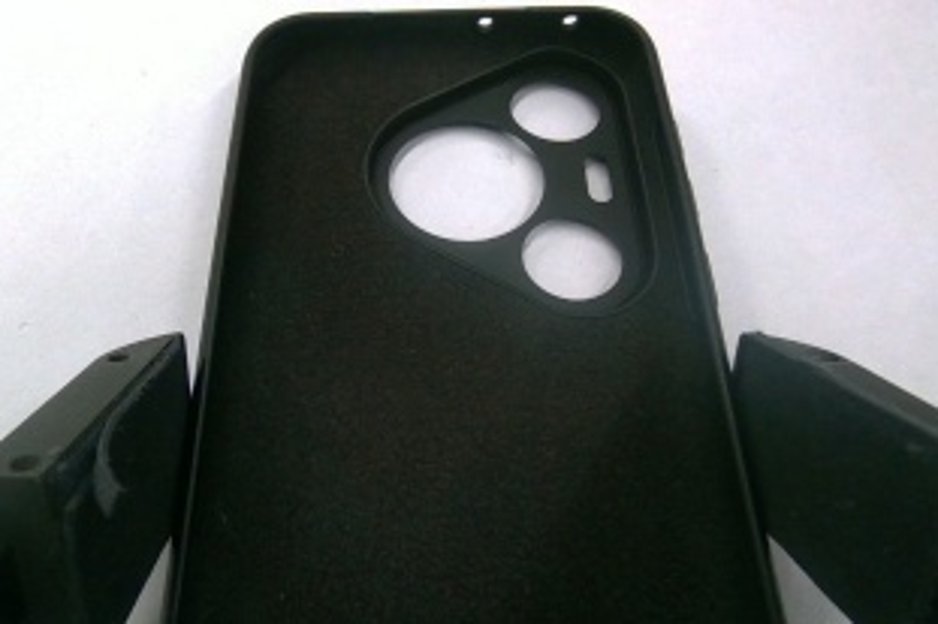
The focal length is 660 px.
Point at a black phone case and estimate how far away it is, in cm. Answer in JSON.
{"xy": [475, 553], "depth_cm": 8.4}
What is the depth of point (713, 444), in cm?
8.8
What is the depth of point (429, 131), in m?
0.129
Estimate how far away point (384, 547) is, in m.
0.085
